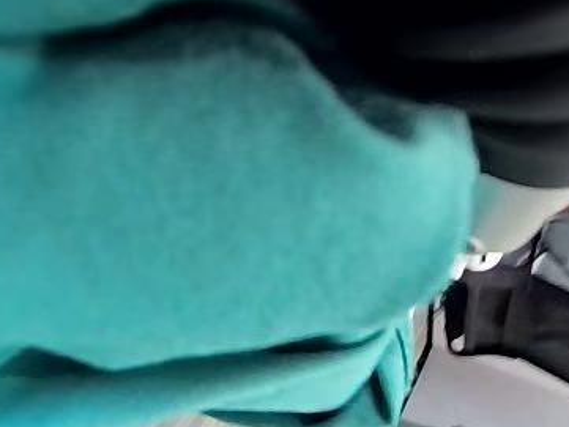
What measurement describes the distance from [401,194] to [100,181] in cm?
4.3

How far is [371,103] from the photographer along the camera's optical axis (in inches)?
2.73

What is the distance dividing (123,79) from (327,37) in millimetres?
29

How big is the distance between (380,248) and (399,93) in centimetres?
2.2

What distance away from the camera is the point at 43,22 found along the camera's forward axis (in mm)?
59

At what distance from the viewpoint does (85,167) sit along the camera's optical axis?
0.209 feet

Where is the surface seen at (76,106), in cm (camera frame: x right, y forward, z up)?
(-2.9, 6.1, 1.5)

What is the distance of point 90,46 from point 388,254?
52 millimetres

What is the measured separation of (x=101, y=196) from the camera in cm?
6.6

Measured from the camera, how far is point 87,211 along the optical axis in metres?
0.07

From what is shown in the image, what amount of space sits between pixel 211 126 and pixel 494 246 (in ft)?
0.19

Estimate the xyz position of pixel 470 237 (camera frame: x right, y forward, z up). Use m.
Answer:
(0.031, 0.085, -0.004)

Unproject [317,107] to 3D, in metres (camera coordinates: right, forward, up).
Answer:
(0.004, 0.065, 0.015)

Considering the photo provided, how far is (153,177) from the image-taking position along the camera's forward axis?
67mm

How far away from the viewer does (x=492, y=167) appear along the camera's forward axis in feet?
0.26

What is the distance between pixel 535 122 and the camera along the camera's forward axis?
6.6cm

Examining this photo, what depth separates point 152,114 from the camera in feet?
0.21

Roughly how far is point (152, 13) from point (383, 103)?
0.04 m
